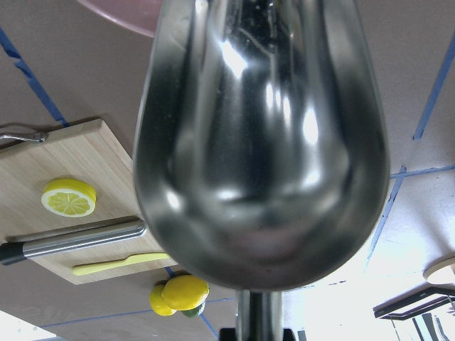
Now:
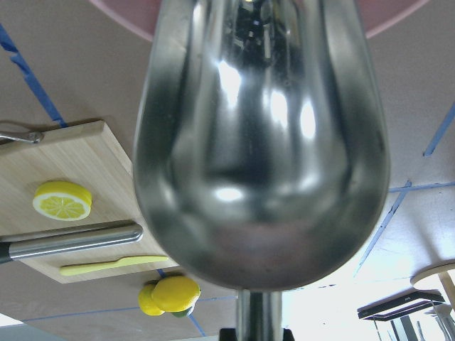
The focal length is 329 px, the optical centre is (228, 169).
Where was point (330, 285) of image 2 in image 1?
[341, 281]
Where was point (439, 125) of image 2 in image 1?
[424, 107]
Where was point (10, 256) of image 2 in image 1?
[24, 254]
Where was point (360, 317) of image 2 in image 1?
[376, 316]
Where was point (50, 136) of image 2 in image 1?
[53, 135]
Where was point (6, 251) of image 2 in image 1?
[19, 251]
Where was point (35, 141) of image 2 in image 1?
[40, 140]
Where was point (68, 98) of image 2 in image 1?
[68, 98]
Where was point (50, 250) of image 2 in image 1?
[61, 247]
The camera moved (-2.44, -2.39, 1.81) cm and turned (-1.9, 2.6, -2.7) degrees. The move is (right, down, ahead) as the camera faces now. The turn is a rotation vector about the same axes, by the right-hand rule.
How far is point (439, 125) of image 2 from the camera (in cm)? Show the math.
Same point in image 1: (424, 107)
Lens distortion: small
Without the rotation = (424, 107) rotated by (1.9, -2.6, 2.7) degrees = (408, 106)
Shift in x = 408 - 439 = -31 px
Pixels from centre = 408 - 228 = 180 px
Depth = (focal length · move right - pixels from centre · move ahead) / shift = (329 · (-2.44) - 180 · 1.81) / (-31) = (-802.76 - 325.8) / (-31) = -1128.56 / (-31) = 36.4 cm
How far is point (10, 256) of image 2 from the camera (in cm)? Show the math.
Same point in image 1: (24, 254)
Lens distortion: small
Without the rotation = (24, 254) rotated by (1.9, -2.6, 2.7) degrees = (1, 235)
Shift in y = 235 - 256 = -21 px
Pixels from centre = 235 - 169 = 66 px
Depth = (focal length · move down - pixels from centre · move ahead) / shift = (329 · (-2.39) - 66 · 1.81) / (-21) = (-786.31 - 119.46) / (-21) = -905.77 / (-21) = 43.1 cm
